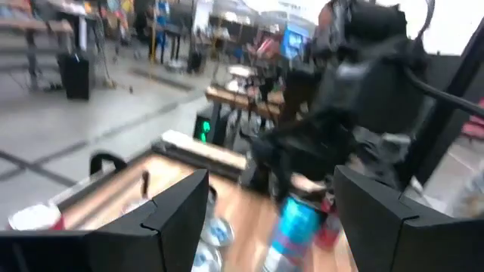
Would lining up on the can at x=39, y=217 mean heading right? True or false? false
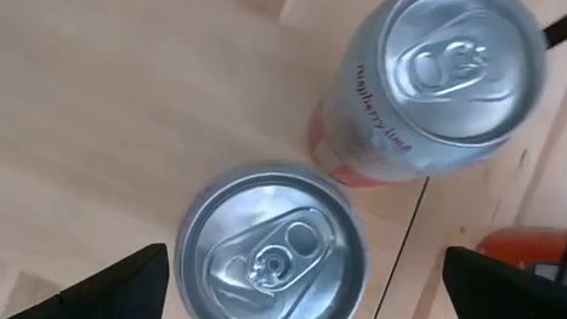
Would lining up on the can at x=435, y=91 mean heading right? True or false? true
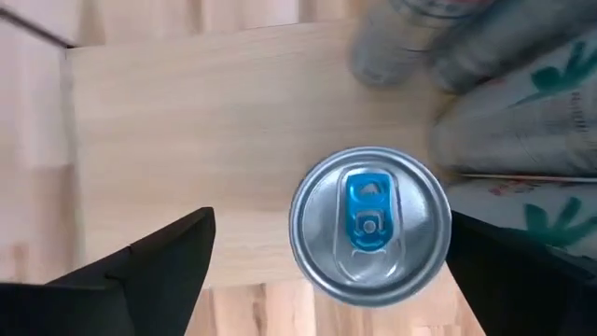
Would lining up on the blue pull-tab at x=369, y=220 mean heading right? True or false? true
